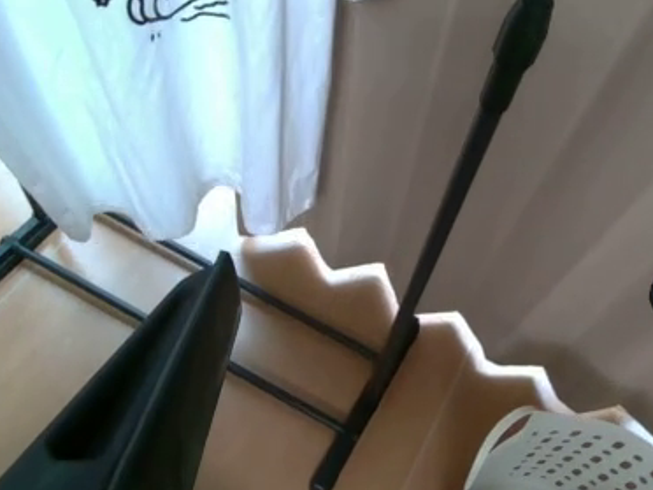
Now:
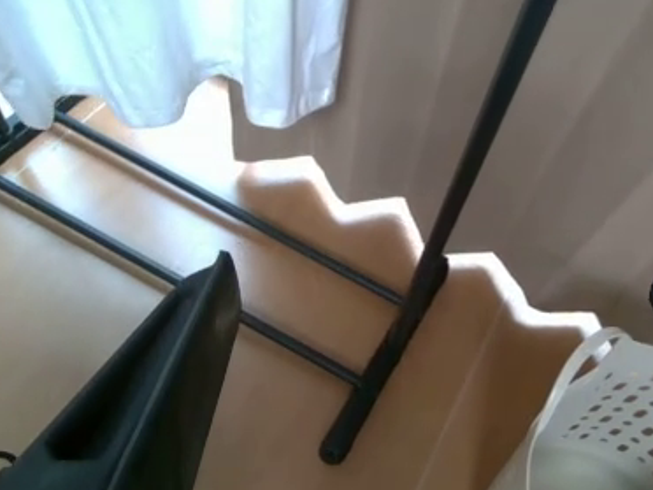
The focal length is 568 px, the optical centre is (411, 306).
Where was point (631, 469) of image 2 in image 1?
out of view
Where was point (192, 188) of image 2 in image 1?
[200, 260]
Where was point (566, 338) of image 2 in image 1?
[520, 386]
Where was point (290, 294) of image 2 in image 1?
[284, 351]
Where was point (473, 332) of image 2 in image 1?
[439, 382]
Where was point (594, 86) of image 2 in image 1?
[523, 203]
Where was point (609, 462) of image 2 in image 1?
out of view
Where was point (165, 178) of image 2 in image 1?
[178, 250]
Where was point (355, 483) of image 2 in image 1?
out of view
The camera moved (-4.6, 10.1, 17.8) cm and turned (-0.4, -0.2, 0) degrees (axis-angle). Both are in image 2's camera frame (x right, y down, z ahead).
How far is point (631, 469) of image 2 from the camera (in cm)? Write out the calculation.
In image 1: out of view, so can't triangulate
Depth by eye ~ 87.5 cm
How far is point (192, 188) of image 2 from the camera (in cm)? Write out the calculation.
In image 1: (200, 260)
Lens distortion: small
Corrected for the turn = (200, 260) rotated by (0.4, 0.2, 0) degrees = (202, 256)
Parallax in y = 256 - 188 = 68 px
Pixels from centre = 256 - 306 = -50 px
Depth = (focal length * move down - pixels from centre * move ahead) / parallax = (568 * 10.1 - (-50) * 17.8) / 68 = (5736.8 - (-890)) / 68 = 6626.8 / 68 = 97.5 cm
